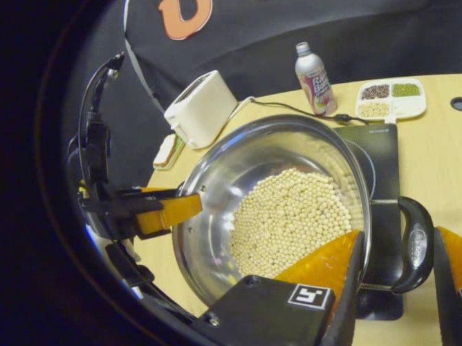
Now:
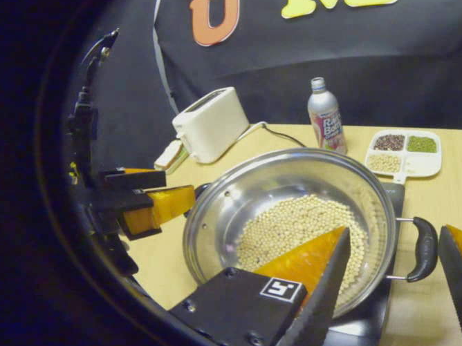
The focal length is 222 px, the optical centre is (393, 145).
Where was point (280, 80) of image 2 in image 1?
[262, 54]
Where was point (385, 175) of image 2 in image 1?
[377, 119]
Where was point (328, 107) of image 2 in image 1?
[315, 67]
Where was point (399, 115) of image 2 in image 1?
[381, 67]
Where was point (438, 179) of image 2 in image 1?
[425, 118]
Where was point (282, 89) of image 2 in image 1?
[265, 62]
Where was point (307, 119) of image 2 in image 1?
[296, 82]
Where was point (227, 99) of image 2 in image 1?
[213, 82]
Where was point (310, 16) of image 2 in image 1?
out of view
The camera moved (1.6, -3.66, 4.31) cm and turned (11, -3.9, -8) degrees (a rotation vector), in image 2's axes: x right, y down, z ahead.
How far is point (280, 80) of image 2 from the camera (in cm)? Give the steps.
Match in image 1: (262, 54)
Lens distortion: too large to triangulate
Estimated depth ≈ 62.4 cm
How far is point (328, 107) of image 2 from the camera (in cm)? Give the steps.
Match in image 1: (315, 67)
Lens distortion: too large to triangulate
Estimated depth ≈ 40.8 cm
